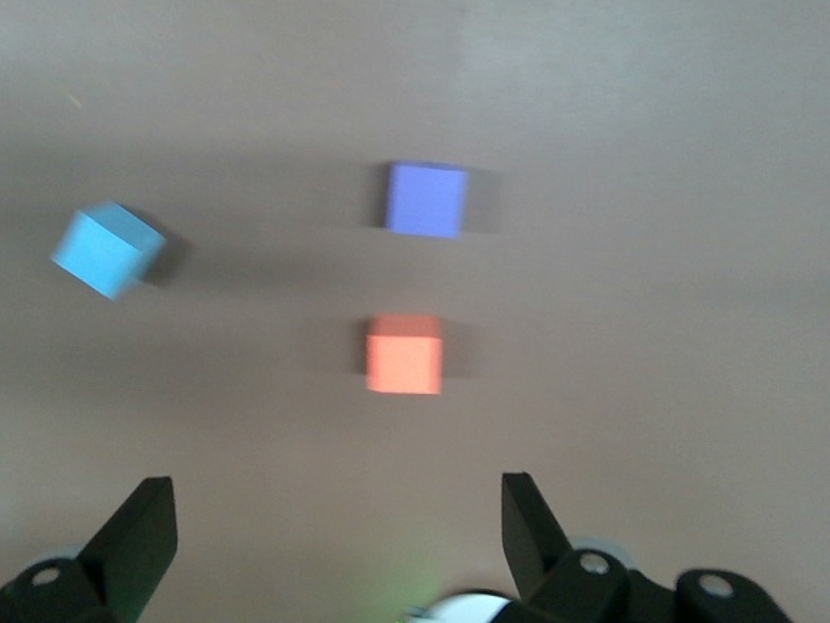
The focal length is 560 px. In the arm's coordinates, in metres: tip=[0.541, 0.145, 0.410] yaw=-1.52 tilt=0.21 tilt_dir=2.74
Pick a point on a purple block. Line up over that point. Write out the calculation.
Purple block: at (425, 198)
Where the gripper would land: (395, 230)
Gap right in the image ≈ 0.027 m
Gap up in the image ≈ 0.028 m
Image right, in the arm's axes = (cos(yaw), sin(yaw)) = (cos(-1.52), sin(-1.52)) = (0.051, -0.999)
Image up, in the arm's axes = (-sin(yaw), cos(yaw)) = (0.999, 0.051)
Move = gap right × image right + gap up × image up = 0.027 × (0.051, -0.999) + 0.028 × (0.999, 0.051) = (0.029, -0.026) m
New position = tip + move = (0.541, 0.145) + (0.029, -0.026) = (0.570, 0.119) m
Distance to move = √(0.029² + (-0.026)²) = 0.039 m
Lined up before moving (within 0.02 m)? 0.039 ≥ 0.02, so no
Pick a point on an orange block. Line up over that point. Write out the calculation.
Orange block: at (402, 354)
Where the gripper would land: (395, 230)
Gap right in the image ≈ 0.007 m
Gap up in the image ≈ -0.123 m
Image right, in the arm's axes = (cos(yaw), sin(yaw)) = (cos(-1.52), sin(-1.52)) = (0.051, -0.999)
Image up, in the arm's axes = (-sin(yaw), cos(yaw)) = (0.999, 0.051)
Move = gap right × image right + gap up × image up = 0.007 × (0.051, -0.999) + (-0.123) × (0.999, 0.051) = (-0.123, -0.013) m
New position = tip + move = (0.541, 0.145) + (-0.123, -0.013) = (0.418, 0.132) m
Distance to move = √((-0.123)² + (-0.013)²) = 0.124 m
Lined up before moving (within 0.02 m)? 0.124 ≥ 0.02, so no
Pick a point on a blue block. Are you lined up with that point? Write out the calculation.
Blue block: at (106, 251)
Where the gripper would land: (395, 230)
Gap right in the image ≈ -0.274 m
Gap up in the image ≈ -0.021 m
Image right, in the arm's axes = (cos(yaw), sin(yaw)) = (cos(-1.52), sin(-1.52)) = (0.051, -0.999)
Image up, in the arm's axes = (-sin(yaw), cos(yaw)) = (0.999, 0.051)
Move = gap right × image right + gap up × image up = -0.274 × (0.051, -0.999) + (-0.021) × (0.999, 0.051) = (-0.035, 0.273) m
New position = tip + move = (0.541, 0.145) + (-0.035, 0.273) = (0.506, 0.418) m
Distance to move = √((-0.035)² + 0.273²) = 0.275 m
Lined up (within 0.02 m)? 0.275 ≥ 0.02, so no
